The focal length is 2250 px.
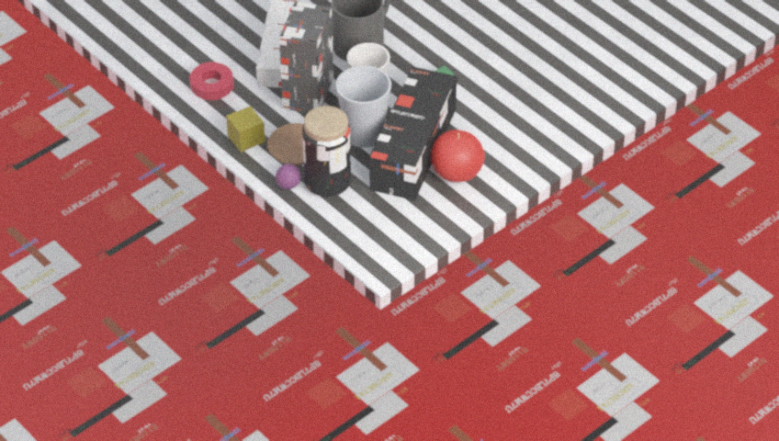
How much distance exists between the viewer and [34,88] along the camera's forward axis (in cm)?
494.0

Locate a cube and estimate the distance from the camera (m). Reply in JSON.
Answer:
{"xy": [245, 129], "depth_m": 3.539}

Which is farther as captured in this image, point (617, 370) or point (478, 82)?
point (617, 370)

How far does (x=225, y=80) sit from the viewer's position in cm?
365.3

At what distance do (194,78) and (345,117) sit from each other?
0.349 meters

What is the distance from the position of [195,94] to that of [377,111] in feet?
1.089

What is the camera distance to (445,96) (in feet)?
11.631

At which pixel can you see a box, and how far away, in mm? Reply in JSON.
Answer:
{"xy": [412, 133], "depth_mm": 3487}

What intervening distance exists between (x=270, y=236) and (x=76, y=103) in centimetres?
59.2

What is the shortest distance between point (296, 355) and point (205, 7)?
0.881 metres

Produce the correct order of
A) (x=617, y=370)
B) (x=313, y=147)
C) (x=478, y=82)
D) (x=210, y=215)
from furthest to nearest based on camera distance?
(x=210, y=215) → (x=617, y=370) → (x=478, y=82) → (x=313, y=147)

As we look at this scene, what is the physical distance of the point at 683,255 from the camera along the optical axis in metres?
4.595

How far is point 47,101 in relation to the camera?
16.113 ft

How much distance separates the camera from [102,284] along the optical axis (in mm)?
4542

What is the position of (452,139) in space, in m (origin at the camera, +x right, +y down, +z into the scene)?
(0.097, -0.126, 3.477)

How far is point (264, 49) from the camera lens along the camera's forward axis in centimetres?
367.2

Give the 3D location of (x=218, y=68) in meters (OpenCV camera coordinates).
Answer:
(-0.280, -0.249, 3.673)

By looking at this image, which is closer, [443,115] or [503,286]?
[443,115]

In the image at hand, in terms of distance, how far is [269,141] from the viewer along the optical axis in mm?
3578
